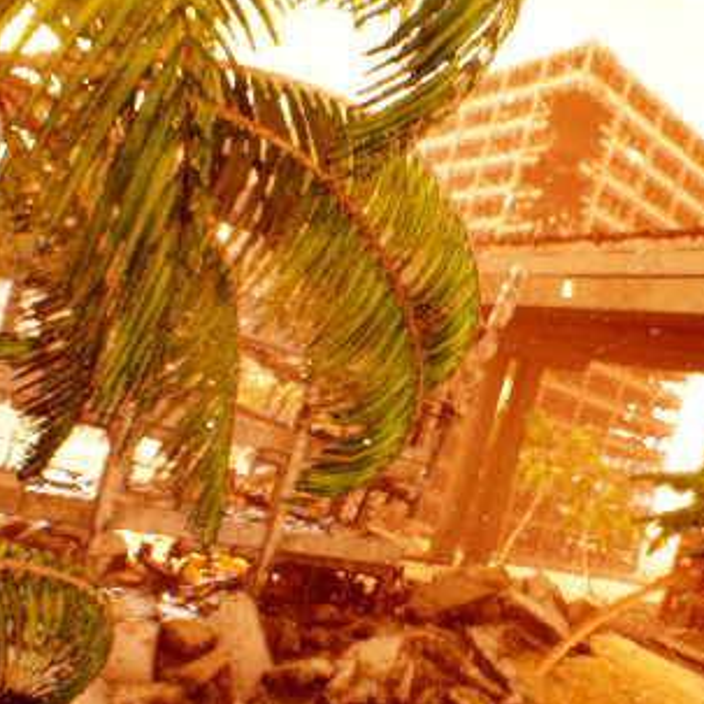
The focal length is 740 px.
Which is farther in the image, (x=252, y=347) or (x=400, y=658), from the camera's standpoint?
(x=252, y=347)

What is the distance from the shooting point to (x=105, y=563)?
24922 mm

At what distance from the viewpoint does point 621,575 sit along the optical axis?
6649 centimetres

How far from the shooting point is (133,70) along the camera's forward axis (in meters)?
2.40

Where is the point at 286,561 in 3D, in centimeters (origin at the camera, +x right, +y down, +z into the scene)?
(-198, 671, 2350)

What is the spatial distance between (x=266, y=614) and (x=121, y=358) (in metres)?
22.4

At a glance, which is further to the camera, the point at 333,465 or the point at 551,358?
the point at 551,358

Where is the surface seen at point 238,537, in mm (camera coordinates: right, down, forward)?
(-3314, 5659, 22496)

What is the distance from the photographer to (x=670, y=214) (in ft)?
223

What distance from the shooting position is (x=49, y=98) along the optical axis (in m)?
5.12

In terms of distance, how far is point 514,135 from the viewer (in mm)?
66915

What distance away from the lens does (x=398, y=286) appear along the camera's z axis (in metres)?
4.76

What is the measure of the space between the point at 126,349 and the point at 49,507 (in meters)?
19.3

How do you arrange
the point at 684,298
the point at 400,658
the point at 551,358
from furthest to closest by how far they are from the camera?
the point at 551,358 → the point at 684,298 → the point at 400,658

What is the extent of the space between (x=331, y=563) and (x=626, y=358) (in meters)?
26.1

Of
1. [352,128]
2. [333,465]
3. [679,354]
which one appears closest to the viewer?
[352,128]

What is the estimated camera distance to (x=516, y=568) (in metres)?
53.9

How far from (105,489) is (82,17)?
1943 centimetres

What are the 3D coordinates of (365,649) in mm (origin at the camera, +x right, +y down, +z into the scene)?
(438, 8765, 21053)

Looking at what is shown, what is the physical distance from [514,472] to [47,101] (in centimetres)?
4241

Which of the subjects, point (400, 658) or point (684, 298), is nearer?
point (400, 658)

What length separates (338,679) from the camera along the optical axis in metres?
19.6

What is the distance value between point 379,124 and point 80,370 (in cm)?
398
